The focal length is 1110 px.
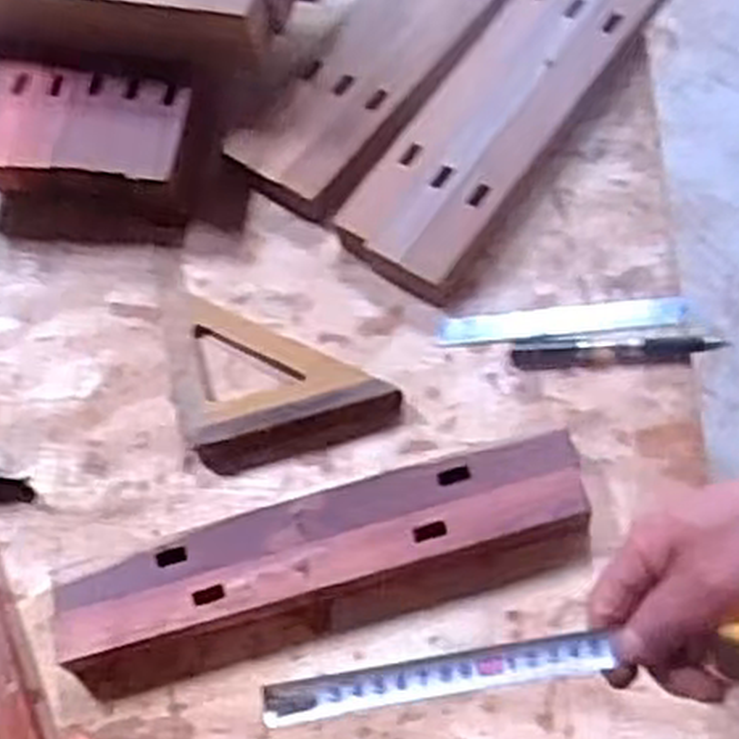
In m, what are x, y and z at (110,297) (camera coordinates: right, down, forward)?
(-0.186, -0.051, 0.794)

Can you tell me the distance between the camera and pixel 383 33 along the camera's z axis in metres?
0.84

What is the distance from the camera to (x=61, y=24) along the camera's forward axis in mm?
800

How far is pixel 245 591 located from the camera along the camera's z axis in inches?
25.67

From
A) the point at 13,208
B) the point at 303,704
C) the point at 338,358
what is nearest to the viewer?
the point at 303,704

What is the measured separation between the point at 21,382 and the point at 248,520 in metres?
0.21

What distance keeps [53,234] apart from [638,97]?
44.1cm

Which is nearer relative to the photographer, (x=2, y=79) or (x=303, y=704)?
(x=303, y=704)

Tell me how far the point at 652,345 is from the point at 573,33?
0.25 metres

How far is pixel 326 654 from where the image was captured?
0.66 metres

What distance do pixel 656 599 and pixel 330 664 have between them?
0.24m

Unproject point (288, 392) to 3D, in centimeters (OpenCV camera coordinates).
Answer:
(-5.3, 1.5, 72.9)

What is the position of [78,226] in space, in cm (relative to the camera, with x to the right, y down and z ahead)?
(-21.6, -10.6, 82.4)

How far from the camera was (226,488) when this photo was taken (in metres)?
0.72

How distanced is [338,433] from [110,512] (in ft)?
0.51

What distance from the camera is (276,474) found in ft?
2.35

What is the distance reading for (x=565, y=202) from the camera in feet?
2.57

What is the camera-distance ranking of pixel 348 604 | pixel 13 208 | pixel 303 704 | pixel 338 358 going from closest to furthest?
pixel 303 704 → pixel 348 604 → pixel 338 358 → pixel 13 208

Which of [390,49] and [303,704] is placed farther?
[390,49]

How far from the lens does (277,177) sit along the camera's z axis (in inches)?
31.27

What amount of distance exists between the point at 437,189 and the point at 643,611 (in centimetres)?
37.3

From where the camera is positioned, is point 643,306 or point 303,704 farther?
point 643,306

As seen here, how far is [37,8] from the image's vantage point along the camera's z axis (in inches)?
31.14
